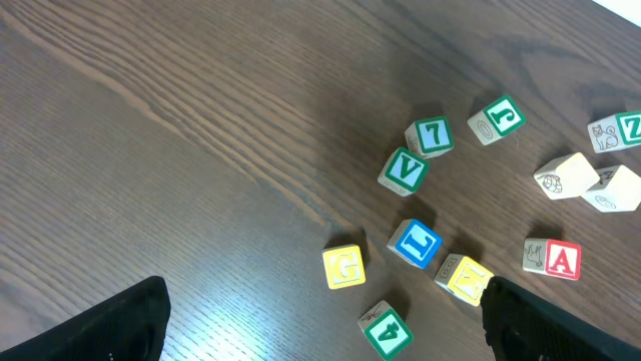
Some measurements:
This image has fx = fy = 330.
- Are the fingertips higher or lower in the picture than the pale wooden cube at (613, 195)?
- The fingertips are lower in the picture.
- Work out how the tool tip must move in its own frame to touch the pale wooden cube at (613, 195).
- The TCP reaches the pale wooden cube at (613, 195) after a tool-frame translation of 253 mm right, 62 mm down and 176 mm forward.
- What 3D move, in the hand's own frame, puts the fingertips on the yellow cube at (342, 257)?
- The TCP reaches the yellow cube at (342, 257) after a tool-frame translation of 16 mm right, 98 mm down and 138 mm forward.
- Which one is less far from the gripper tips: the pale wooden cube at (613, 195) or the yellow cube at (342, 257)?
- Between the pale wooden cube at (613, 195) and the yellow cube at (342, 257), my fingertips are closest to the yellow cube.
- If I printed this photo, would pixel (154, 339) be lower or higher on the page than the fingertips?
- In the photo, pixel (154, 339) appears lower than the fingertips.
